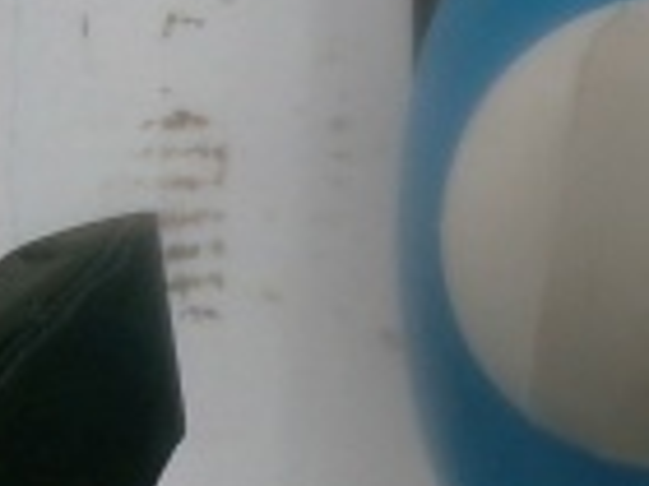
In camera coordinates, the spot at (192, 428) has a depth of 36.8 cm.
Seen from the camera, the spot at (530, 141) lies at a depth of 6.6 cm.
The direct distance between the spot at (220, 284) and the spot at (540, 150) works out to 29.9 cm.
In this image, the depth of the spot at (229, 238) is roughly 35.8 cm.
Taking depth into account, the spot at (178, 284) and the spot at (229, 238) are 2.5 cm apart.
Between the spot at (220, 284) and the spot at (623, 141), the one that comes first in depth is the spot at (623, 141).
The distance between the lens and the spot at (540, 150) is 6.6 cm.
